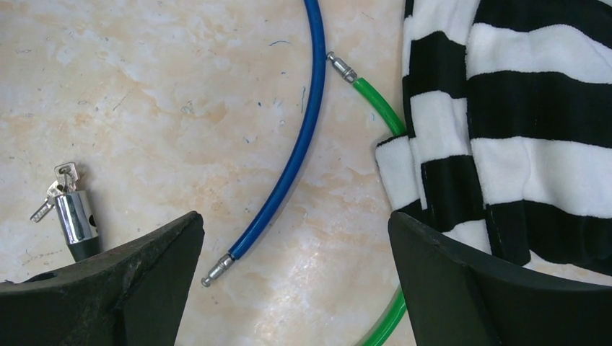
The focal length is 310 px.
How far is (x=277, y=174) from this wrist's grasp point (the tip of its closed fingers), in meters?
0.13

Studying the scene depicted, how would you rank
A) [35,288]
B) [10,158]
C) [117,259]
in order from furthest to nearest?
[10,158] > [117,259] > [35,288]

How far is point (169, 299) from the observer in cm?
11.0

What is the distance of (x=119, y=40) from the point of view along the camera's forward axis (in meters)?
0.27

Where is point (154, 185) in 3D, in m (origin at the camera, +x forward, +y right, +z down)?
(0.266, -0.130, 0.009)

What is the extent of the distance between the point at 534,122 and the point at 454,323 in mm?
230

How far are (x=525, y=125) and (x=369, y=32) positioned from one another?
15.4cm

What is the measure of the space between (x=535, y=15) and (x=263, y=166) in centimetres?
28.1

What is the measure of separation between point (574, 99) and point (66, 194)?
1.311ft

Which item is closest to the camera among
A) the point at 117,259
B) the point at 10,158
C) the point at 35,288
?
the point at 35,288

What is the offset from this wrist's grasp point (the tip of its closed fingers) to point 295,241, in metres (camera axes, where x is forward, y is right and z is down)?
(0.128, -0.006, 0.038)

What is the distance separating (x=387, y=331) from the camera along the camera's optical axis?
0.906 ft

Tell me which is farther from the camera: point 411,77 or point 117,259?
point 411,77

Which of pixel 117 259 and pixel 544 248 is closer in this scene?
pixel 117 259

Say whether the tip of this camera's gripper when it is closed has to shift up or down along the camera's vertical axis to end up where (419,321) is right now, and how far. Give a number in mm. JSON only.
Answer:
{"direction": "down", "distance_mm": 32}

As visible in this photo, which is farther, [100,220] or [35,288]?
[100,220]

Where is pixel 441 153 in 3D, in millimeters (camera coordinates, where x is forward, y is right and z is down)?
(252, 109, -17)

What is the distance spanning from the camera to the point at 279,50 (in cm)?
27.9

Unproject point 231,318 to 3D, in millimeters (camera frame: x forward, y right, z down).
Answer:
(270, -65, 124)

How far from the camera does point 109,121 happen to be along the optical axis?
0.864 feet

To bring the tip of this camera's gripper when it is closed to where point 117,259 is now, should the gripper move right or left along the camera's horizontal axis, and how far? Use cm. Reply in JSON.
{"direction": "left", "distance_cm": 4.9}

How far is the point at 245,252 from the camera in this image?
0.27m

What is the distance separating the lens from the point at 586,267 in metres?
0.28

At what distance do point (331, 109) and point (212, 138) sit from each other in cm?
10.9

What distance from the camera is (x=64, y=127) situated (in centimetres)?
26.0

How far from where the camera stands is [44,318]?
0.186 feet

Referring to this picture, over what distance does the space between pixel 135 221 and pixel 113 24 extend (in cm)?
17.0
